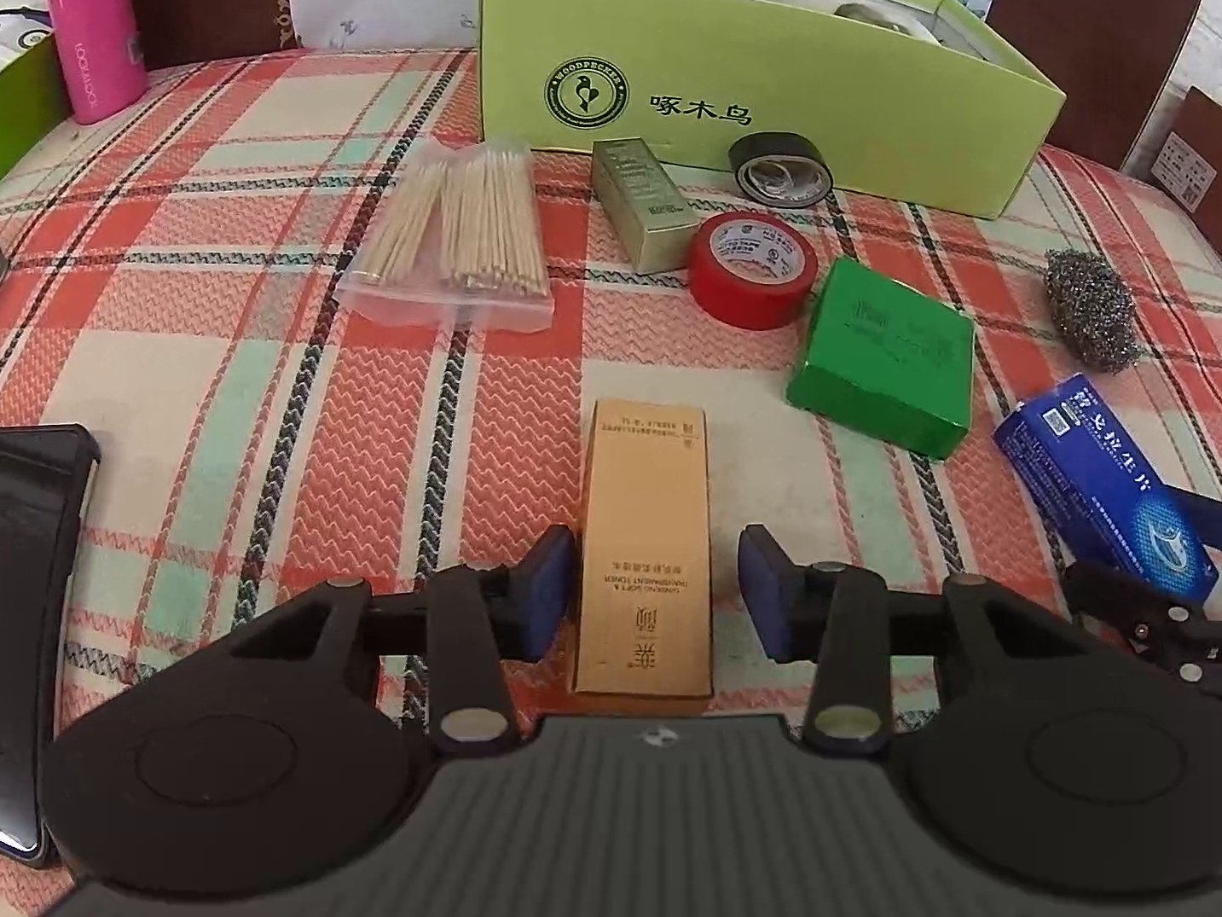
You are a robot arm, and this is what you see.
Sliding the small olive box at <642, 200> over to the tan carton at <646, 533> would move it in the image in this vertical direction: down.
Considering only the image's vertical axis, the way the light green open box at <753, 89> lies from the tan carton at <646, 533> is up.
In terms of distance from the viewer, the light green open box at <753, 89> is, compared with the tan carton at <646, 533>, farther.
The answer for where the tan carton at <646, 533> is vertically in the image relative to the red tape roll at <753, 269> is down.
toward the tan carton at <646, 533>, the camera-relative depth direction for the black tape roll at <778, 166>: closer
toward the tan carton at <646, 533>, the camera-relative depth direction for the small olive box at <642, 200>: closer
